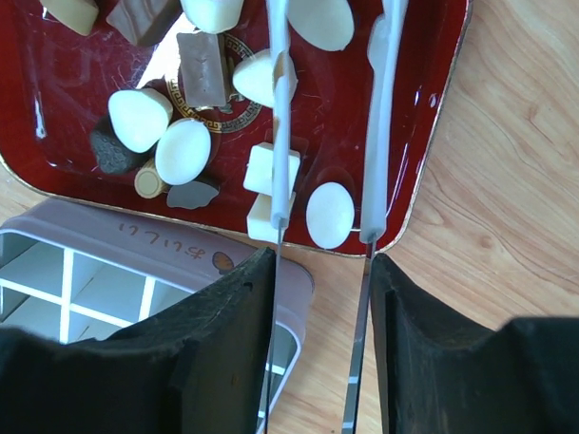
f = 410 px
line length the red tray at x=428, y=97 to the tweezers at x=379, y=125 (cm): 7.5
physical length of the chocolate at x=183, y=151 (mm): 40
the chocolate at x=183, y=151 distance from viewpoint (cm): 22.6
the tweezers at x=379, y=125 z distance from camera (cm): 15.3
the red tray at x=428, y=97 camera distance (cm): 21.5
